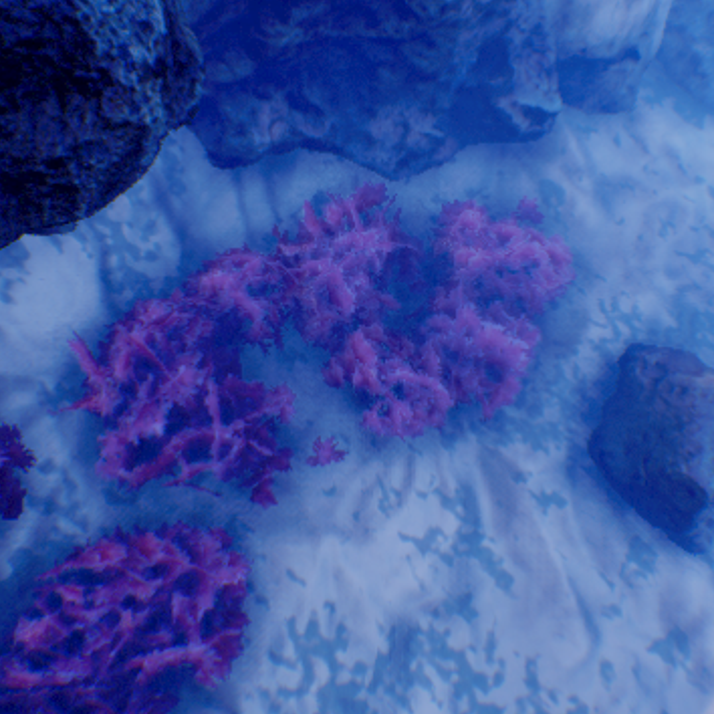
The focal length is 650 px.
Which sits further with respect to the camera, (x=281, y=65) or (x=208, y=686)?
(x=281, y=65)

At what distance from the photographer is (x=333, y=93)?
762 cm

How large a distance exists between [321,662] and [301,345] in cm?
299

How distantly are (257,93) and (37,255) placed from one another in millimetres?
2801

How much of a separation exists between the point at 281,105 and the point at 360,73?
1182 millimetres

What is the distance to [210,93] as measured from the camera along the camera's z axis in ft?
21.7

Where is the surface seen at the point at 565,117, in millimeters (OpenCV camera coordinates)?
(3080, -3544, 9047)

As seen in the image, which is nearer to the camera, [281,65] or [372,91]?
[281,65]

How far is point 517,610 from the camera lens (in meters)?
6.82

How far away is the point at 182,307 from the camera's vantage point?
6.17 metres

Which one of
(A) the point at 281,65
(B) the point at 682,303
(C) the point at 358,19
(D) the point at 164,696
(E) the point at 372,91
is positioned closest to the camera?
(D) the point at 164,696

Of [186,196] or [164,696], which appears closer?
[164,696]

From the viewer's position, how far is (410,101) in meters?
7.64

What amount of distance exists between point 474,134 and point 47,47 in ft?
23.0

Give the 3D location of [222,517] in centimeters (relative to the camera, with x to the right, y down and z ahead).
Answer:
(-120, 139, 607)

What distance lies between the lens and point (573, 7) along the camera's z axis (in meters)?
7.63

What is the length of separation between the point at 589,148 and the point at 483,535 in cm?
563

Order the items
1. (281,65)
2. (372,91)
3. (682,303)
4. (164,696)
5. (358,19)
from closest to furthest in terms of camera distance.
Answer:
(164,696) < (358,19) < (281,65) < (372,91) < (682,303)

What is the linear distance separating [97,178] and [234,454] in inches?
148

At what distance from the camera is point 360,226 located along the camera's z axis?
23.4ft

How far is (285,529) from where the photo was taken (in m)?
6.27

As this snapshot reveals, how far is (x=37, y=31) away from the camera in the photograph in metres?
2.17

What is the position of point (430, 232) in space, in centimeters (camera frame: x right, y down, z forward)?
(95, -162, 810)
